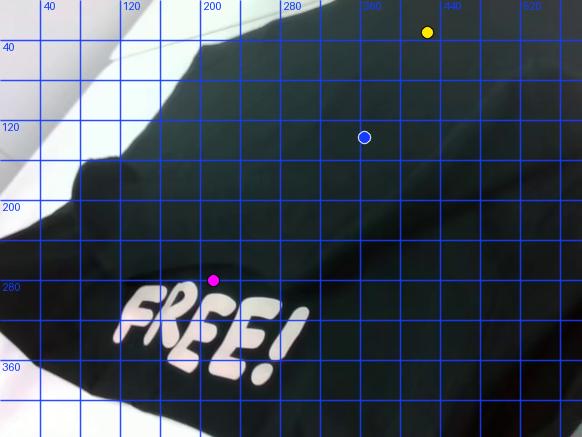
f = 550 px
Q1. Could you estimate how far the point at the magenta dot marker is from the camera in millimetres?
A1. 388

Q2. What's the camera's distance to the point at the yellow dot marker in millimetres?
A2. 421

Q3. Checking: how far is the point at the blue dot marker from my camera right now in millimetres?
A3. 393

